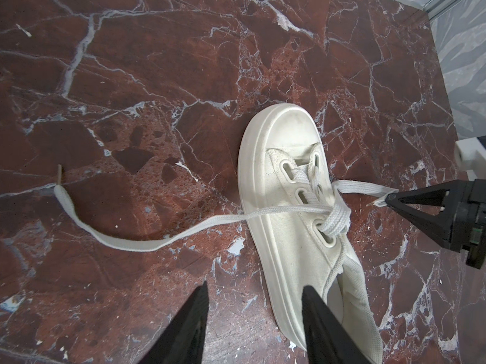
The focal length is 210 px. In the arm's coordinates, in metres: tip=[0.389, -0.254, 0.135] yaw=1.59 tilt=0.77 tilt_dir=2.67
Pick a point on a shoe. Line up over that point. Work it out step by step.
Shoe: pixel (297, 213)
Where the gripper would land: (200, 259)
Gap right in the picture: about 0.074 m
Gap up in the picture: about 0.041 m
Picture right, in the arm's axes = (cos(yaw), sin(yaw)) = (cos(1.59), sin(1.59)) = (-0.019, 1.000)
Picture up, in the arm's axes = (-sin(yaw), cos(yaw)) = (-1.000, -0.019)
Move = gap right * picture right + gap up * picture up = 0.074 * (-0.019, 1.000) + 0.041 * (-1.000, -0.019) = (-0.042, 0.073) m
New position = tip + move = (0.389, -0.254) + (-0.042, 0.073) = (0.347, -0.181) m
Distance to move = sqrt((-0.042)^2 + 0.073^2) = 0.084 m
Lined up before moving (within 0.02 m)? 0.084 >= 0.02, so no
